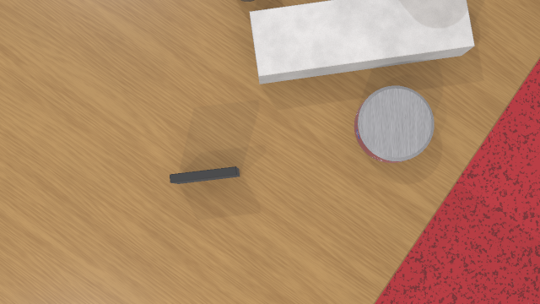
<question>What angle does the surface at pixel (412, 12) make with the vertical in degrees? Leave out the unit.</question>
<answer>90</answer>
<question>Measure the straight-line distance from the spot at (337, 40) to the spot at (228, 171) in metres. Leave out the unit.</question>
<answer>0.189</answer>
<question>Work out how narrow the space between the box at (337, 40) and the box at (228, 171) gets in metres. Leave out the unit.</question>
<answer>0.103</answer>
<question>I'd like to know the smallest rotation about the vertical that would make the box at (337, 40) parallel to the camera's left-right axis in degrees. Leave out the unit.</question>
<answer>8</answer>
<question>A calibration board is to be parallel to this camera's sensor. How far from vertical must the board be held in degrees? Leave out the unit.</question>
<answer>85</answer>
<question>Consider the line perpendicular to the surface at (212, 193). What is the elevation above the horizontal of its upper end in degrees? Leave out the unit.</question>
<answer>90</answer>
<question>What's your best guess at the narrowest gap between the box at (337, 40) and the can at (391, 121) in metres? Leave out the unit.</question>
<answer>0.029</answer>
